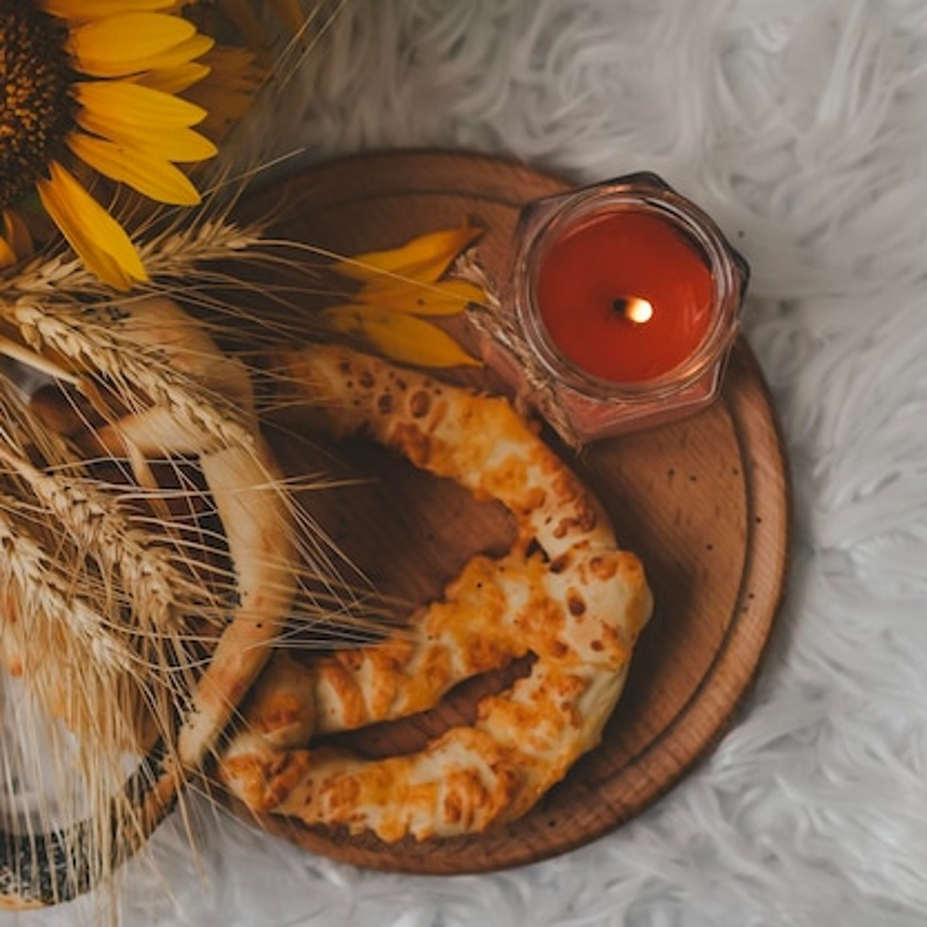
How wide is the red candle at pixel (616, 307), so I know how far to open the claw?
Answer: 0.088m
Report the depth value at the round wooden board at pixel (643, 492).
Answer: 0.776m
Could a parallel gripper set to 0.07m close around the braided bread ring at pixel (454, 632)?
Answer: Nope
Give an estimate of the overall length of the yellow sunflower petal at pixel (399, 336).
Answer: 0.060m
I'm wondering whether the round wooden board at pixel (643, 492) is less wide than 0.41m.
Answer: Yep
